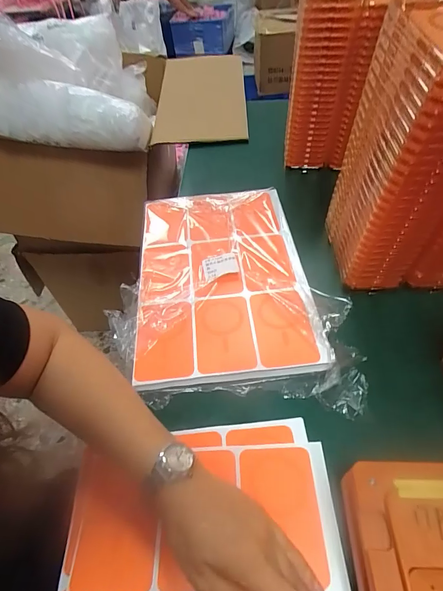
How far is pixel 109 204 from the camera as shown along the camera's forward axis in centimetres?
79.3

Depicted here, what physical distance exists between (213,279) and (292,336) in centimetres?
13.7

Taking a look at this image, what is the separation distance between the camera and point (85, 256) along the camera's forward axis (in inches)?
41.07

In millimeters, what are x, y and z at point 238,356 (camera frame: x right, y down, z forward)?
(20, 72, 407)

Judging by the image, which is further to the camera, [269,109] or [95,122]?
[269,109]

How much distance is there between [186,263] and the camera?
514mm

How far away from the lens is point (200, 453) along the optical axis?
349mm

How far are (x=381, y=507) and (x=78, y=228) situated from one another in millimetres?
798

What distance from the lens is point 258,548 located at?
0.258 m

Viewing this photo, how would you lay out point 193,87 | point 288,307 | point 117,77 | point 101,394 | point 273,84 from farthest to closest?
point 273,84
point 193,87
point 117,77
point 288,307
point 101,394

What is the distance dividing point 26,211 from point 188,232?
0.496m

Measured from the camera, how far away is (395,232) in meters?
0.388

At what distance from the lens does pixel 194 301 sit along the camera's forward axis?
460 mm

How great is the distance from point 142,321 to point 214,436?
0.169m

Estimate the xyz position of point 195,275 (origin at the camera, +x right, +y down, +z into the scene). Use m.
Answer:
(-0.038, -0.029, 0.491)

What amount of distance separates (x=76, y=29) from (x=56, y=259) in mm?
599

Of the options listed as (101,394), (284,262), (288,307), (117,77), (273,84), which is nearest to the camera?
(101,394)

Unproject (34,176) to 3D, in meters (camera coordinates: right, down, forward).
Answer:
(-0.425, -0.270, 0.782)

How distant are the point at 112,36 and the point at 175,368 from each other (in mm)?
863

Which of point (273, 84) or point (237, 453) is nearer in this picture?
point (237, 453)

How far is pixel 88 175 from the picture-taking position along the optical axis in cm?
77.0

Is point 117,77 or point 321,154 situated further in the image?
point 117,77

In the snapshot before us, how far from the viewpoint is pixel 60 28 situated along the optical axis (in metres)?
0.804
